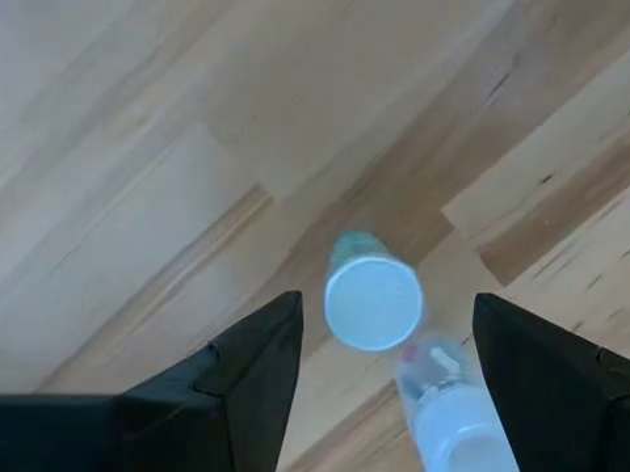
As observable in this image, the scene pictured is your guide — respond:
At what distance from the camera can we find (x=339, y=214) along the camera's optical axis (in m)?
0.170

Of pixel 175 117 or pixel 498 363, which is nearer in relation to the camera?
pixel 498 363

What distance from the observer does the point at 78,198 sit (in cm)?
17.4

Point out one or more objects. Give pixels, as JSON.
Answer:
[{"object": "clear bottle", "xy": [456, 413]}]

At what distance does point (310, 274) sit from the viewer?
0.576 feet

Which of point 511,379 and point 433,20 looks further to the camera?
point 433,20

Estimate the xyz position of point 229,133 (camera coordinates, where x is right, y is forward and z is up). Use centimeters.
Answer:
(-3.2, 16.7, 3.9)

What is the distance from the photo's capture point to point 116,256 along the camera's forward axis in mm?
178

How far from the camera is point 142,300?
0.593ft

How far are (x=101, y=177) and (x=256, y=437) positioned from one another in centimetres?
13.5

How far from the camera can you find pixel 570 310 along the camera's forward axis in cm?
17.3

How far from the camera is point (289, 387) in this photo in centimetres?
9.3

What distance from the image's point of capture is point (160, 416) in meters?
0.044

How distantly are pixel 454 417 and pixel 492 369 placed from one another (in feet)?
0.135

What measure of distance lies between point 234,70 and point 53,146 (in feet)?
0.246

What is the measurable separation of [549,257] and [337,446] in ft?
0.408

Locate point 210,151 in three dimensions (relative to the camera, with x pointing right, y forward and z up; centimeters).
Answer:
(-4.0, 16.8, 3.3)

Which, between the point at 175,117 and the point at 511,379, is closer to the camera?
the point at 511,379
